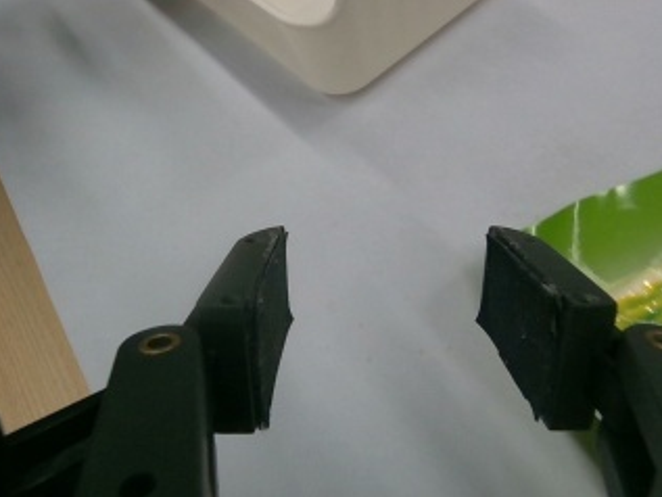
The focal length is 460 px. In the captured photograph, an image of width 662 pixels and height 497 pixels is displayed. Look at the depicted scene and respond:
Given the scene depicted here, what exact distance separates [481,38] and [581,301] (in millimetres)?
197

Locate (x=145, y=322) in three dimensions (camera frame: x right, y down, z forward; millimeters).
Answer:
(-77, 31, 195)

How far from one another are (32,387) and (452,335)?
17.8 cm

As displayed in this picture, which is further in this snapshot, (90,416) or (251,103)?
(251,103)

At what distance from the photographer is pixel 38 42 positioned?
321 millimetres

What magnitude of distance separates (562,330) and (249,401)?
52mm

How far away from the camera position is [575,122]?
0.191 m

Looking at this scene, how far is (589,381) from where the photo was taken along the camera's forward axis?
73 millimetres

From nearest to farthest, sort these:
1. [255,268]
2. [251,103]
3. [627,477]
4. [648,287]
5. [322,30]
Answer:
[627,477] < [255,268] < [648,287] < [322,30] < [251,103]

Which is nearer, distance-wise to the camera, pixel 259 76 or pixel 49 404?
pixel 49 404

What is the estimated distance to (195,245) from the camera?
0.682 feet

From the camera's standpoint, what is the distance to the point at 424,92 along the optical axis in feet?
0.714

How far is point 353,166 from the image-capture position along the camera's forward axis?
207mm

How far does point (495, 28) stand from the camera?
228 mm

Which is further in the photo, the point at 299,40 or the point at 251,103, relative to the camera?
the point at 251,103

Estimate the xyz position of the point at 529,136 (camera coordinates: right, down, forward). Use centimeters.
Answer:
(8.7, -4.9, 19.3)

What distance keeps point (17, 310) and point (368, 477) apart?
18.6 cm

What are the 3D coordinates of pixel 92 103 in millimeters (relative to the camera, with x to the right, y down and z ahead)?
(-139, -85, 275)

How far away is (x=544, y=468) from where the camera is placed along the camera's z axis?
0.443 ft

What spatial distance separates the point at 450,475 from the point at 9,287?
22.5cm

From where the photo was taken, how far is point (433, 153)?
0.657ft

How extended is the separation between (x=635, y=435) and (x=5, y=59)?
0.399m

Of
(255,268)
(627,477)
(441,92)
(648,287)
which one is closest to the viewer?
(627,477)
